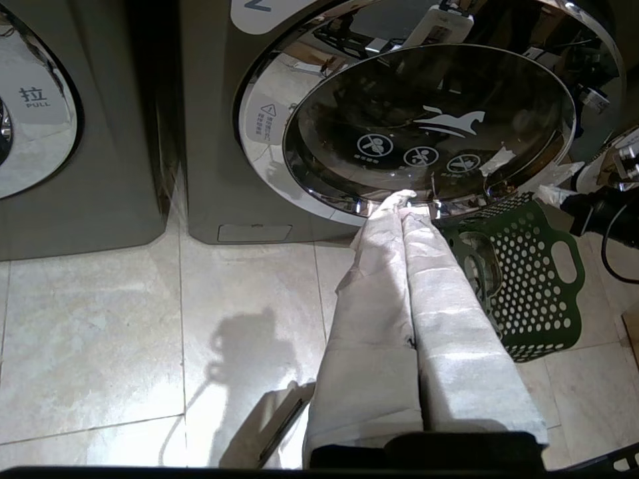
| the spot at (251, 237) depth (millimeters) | 1102 |
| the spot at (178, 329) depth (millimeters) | 1064 |
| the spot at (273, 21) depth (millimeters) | 453 |
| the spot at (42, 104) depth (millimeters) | 524 |
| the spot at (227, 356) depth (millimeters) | 1066 |
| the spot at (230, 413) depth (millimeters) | 1023 |
